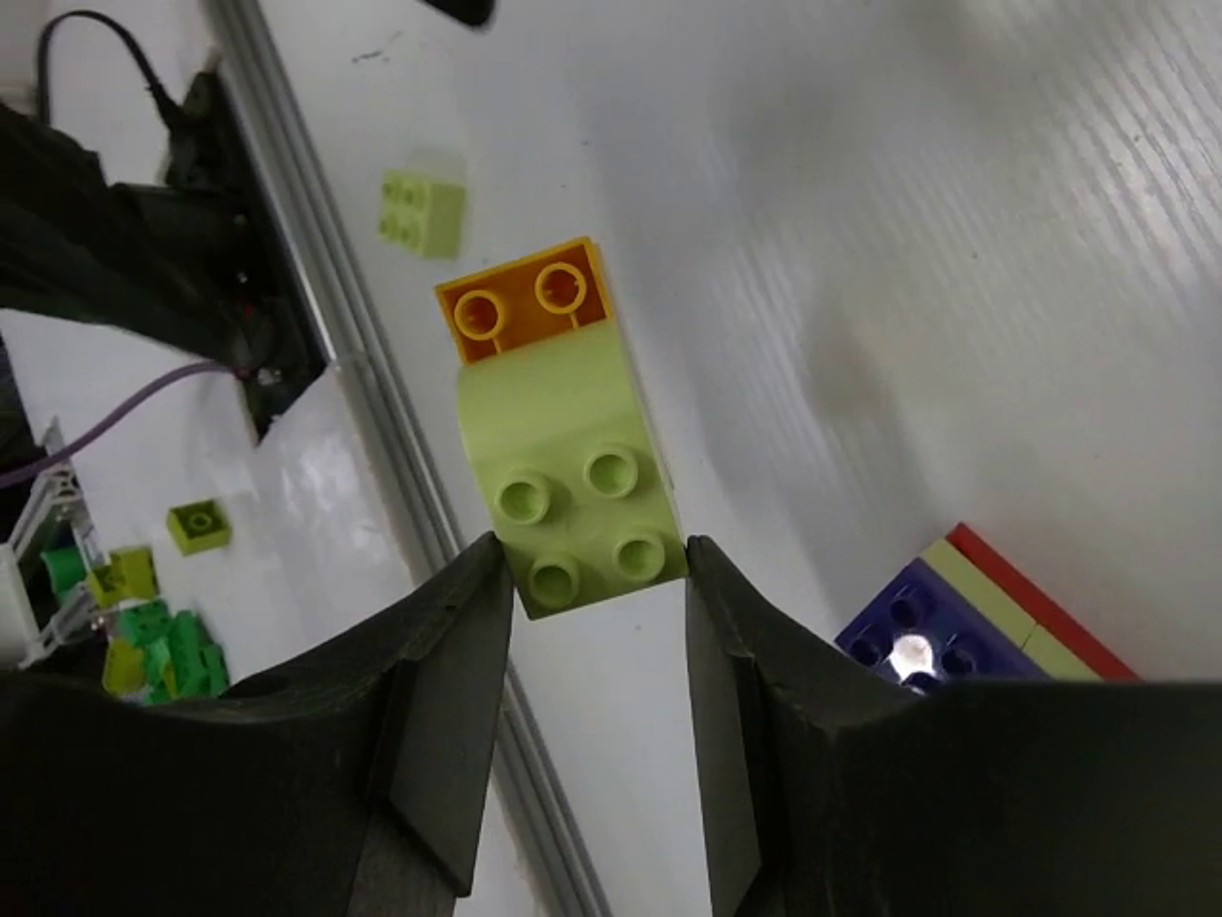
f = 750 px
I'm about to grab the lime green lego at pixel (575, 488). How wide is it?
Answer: 3.1 cm
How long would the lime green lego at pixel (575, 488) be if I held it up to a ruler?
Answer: 4.8 cm
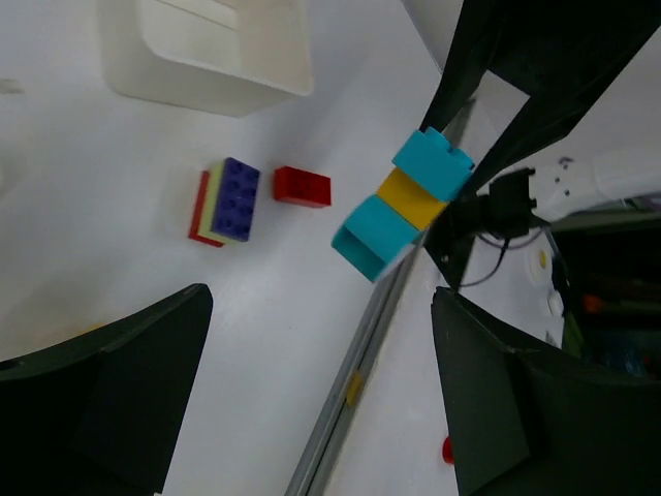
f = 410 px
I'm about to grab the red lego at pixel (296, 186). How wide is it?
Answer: 3.6 cm
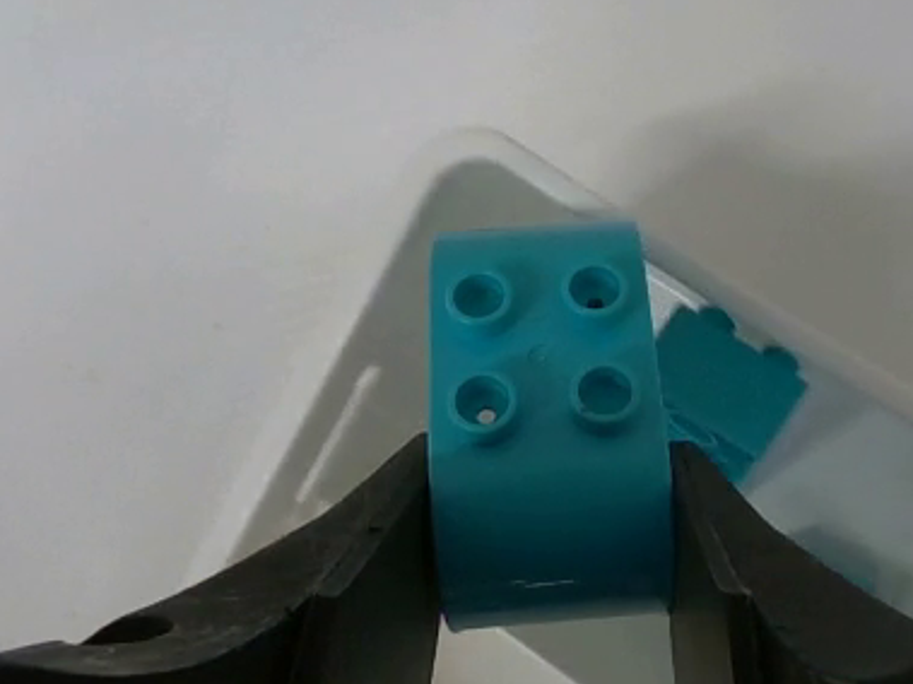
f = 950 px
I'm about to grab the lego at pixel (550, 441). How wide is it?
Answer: 3.2 cm
